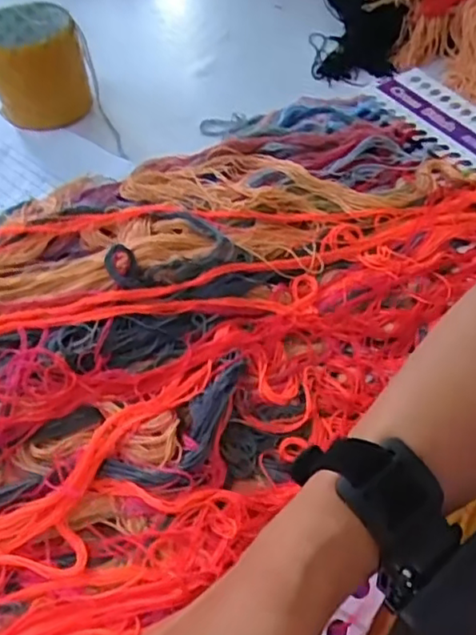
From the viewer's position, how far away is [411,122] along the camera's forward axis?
557 mm

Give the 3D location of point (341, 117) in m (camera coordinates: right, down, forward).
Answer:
(0.095, -0.184, 0.567)

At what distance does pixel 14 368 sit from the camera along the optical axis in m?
0.38

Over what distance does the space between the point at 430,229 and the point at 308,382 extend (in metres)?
0.16

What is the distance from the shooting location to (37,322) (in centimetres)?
40.1

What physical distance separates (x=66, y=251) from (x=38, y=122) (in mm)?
199

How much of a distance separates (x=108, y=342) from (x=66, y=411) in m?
0.06

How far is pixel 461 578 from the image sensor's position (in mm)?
254

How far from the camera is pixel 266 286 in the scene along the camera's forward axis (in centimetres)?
42.1

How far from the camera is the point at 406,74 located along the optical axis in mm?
612

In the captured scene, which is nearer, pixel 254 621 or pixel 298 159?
pixel 254 621

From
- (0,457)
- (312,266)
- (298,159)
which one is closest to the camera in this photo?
(0,457)

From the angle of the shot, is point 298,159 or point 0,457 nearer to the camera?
point 0,457

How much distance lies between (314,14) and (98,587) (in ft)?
2.07

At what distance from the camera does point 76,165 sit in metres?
0.56

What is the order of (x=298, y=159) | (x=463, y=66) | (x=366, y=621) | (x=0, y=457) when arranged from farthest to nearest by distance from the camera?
(x=463, y=66), (x=298, y=159), (x=0, y=457), (x=366, y=621)

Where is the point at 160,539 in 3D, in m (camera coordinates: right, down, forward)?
(-0.040, 0.115, 0.324)

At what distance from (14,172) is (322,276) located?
0.987ft

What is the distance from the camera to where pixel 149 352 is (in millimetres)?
398

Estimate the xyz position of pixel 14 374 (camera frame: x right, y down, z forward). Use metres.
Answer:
(-0.133, 0.034, 0.375)

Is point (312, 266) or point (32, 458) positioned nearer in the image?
point (32, 458)

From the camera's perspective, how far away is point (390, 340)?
40.8cm

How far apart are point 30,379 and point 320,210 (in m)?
0.24
